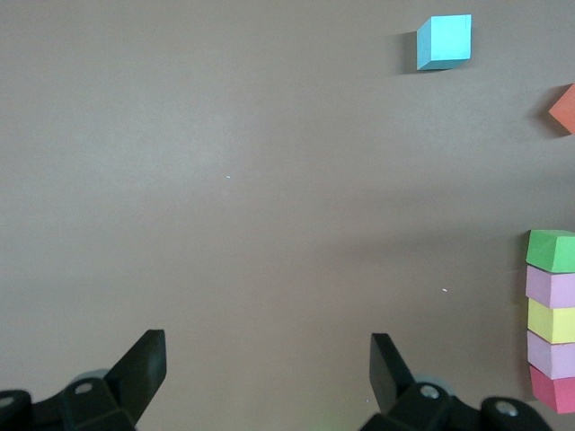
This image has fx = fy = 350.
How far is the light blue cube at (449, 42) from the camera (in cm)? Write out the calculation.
Real size: about 7.6 cm
Edges: (417, 42), (470, 42)
Size in pixels = 470 - 417 = 53 px
Depth = focal length * real size / size in pixels = 350 * 7.6 / 53 = 50.2 cm
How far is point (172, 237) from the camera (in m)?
0.612
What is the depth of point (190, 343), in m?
0.642
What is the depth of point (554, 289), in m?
0.566
